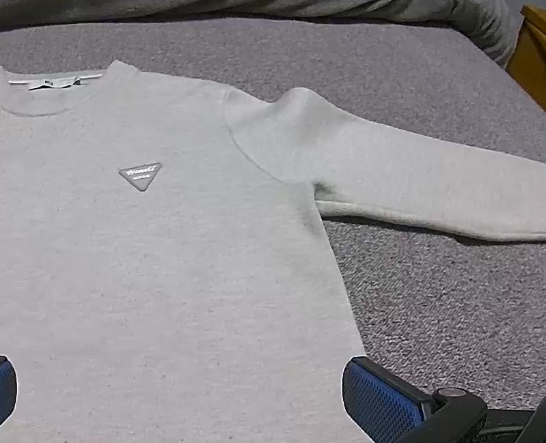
Q1. How far are pixel x=131, y=233 and pixel x=537, y=63 from each other? I need it in centimeters. Answer in a sentence.
A1. The direct distance between pixel x=131, y=233 and pixel x=537, y=63 works out to 143.8 cm.

Q2. Quick one: pixel x=57, y=134 or pixel x=131, y=233, which is farther out from the camera? Answer in a sentence.
A2. Between pixel x=57, y=134 and pixel x=131, y=233, the one that lies farther from the camera is pixel x=57, y=134.

Q3. How far into the scene is pixel x=309, y=300, counting from the camera? I need it in centimeters. Answer in a sentence.
A3. From where the picture was taken, pixel x=309, y=300 is about 40.8 cm away.

Q4. What's the camera depth reading for pixel x=180, y=209? I need it in centimeters. Answer in a sentence.
A4. The camera is separated from pixel x=180, y=209 by 46.2 cm.

